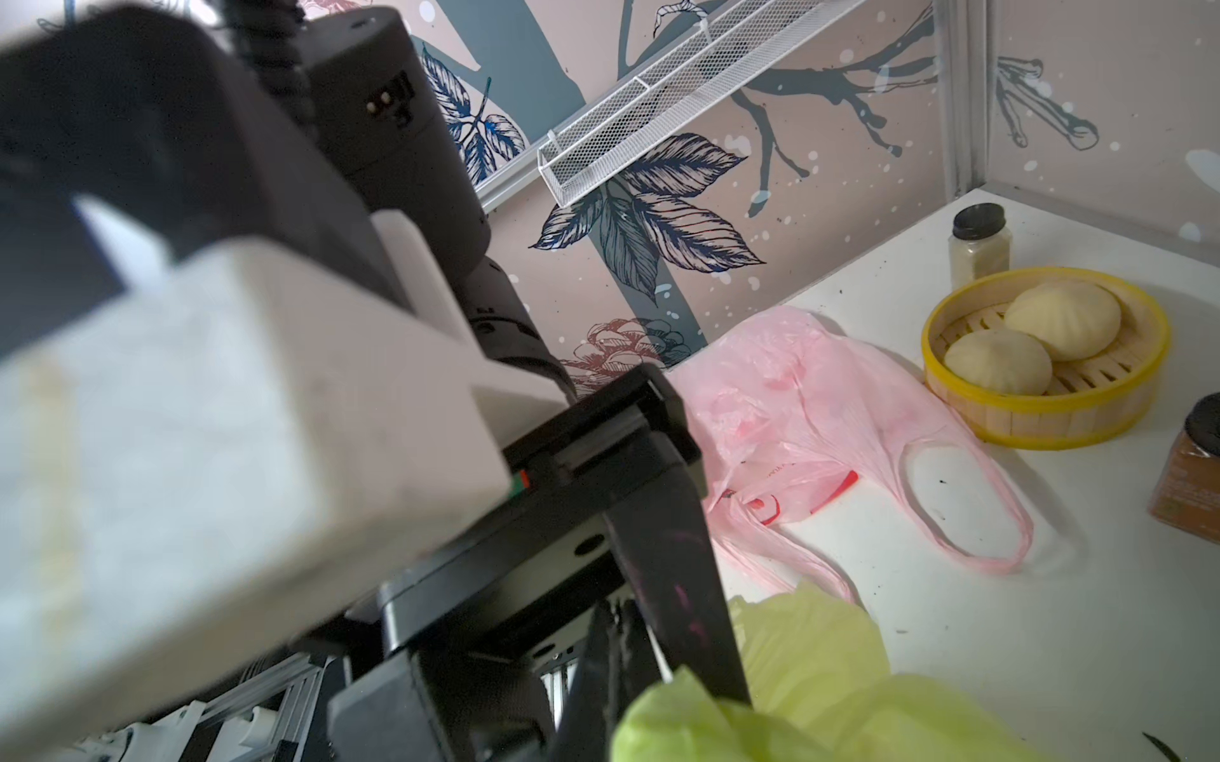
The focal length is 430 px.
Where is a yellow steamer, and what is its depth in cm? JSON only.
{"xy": [1044, 421], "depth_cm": 36.6}
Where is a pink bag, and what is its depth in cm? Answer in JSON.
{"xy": [792, 408], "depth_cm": 53.3}
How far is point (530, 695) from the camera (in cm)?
12.0
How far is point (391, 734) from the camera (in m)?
0.083
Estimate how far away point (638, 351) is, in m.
0.776
